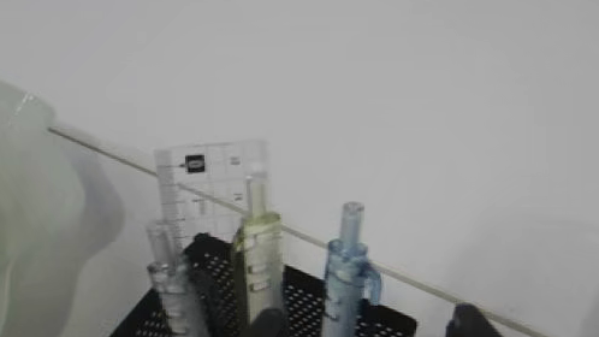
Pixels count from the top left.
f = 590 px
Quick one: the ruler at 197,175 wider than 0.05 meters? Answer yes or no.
No
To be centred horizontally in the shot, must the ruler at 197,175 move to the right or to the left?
Right
